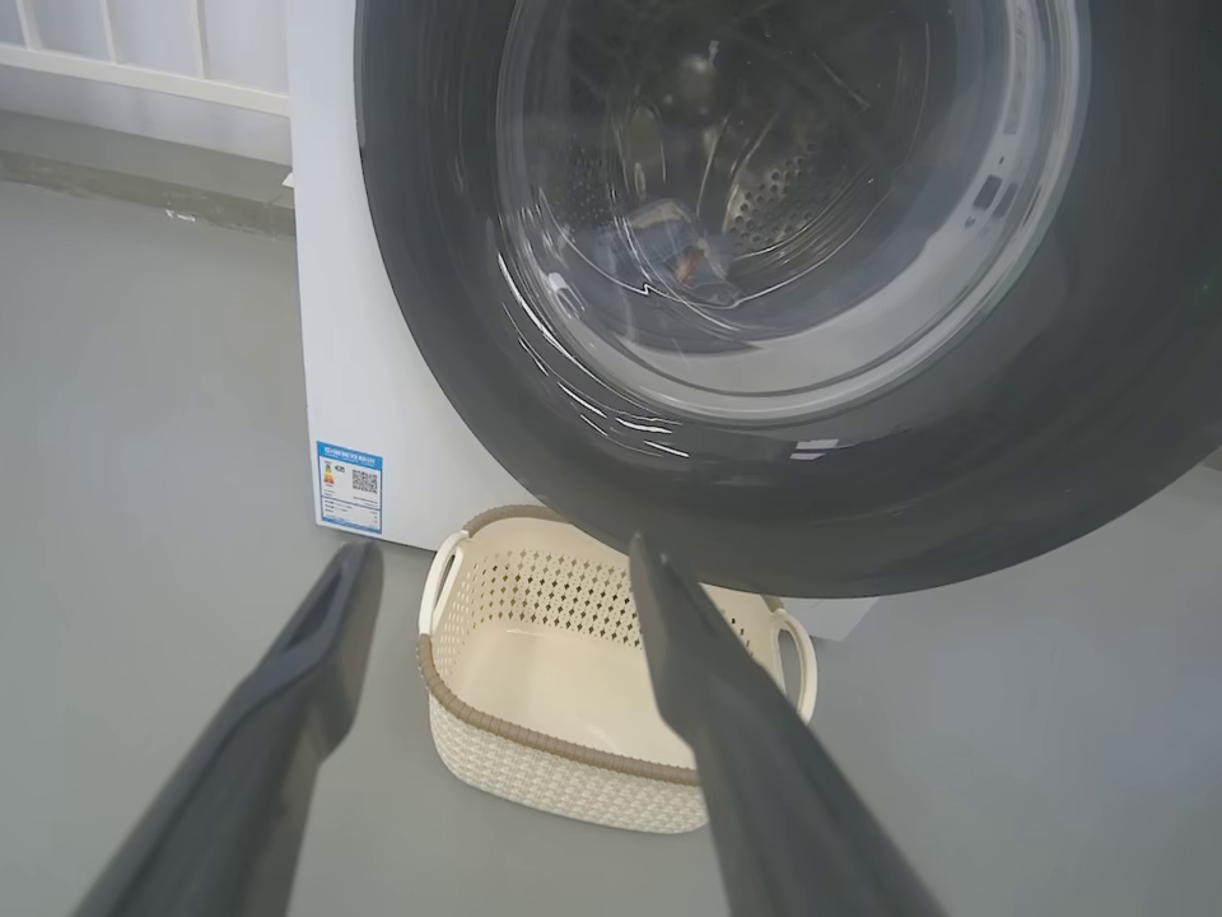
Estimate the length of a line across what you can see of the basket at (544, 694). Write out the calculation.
Physical size ~ 24.0 cm
Edge pixels: (484, 515), (587, 820)
Apparent size = sqrt((587 - 484)**2 + (820 - 515)**2) = 322 px
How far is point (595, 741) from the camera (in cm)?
52.7
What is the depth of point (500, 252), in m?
0.428
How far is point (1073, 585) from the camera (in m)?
0.795
